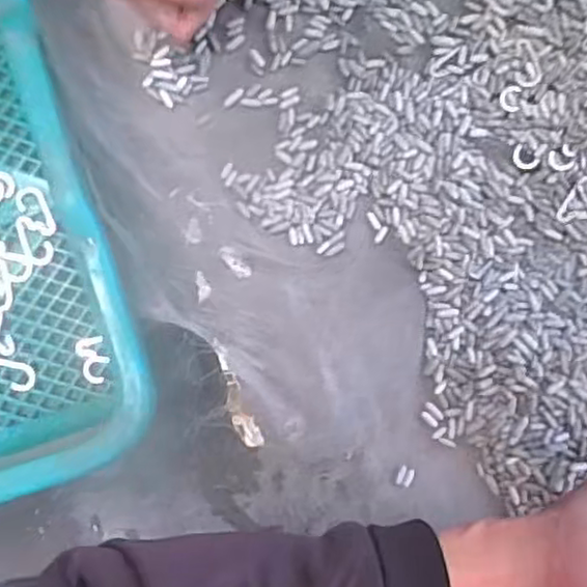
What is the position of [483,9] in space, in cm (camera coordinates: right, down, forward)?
(13.6, -20.1, 51.4)

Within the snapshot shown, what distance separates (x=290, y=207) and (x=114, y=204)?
0.118 m

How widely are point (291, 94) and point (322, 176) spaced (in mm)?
64

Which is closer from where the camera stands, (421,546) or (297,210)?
(421,546)

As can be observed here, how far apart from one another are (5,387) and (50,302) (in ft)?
0.220

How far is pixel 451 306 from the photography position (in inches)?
18.47

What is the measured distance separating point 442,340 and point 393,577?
8.26 inches

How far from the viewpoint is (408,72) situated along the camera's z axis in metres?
0.511

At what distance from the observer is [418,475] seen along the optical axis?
0.478 metres

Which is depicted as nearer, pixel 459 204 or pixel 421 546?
pixel 421 546

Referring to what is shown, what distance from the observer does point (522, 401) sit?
1.496ft

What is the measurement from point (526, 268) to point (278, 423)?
20.2 centimetres

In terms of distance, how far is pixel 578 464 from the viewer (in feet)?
1.456

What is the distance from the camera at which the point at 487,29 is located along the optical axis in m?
0.512

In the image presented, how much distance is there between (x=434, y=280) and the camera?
0.472 meters

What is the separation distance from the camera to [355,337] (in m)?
0.479

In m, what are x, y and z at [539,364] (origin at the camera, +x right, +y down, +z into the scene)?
(0.164, 0.047, 0.457)

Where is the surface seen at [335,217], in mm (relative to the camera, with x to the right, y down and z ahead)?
(30, -53, 503)

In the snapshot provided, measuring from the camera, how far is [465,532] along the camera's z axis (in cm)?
32.5

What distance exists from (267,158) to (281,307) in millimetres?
109

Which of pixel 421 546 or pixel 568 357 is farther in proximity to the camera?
pixel 568 357
